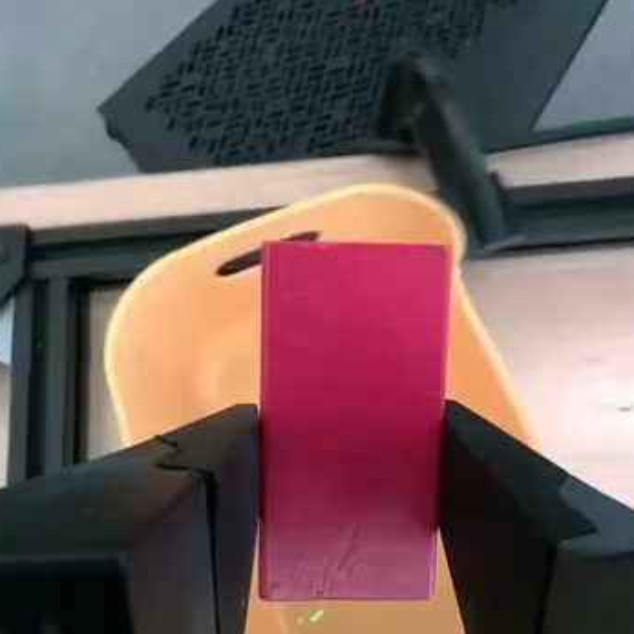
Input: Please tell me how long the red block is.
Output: 5.8 cm.
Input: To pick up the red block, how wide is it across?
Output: 2.9 cm.
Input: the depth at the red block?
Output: 9.7 cm.
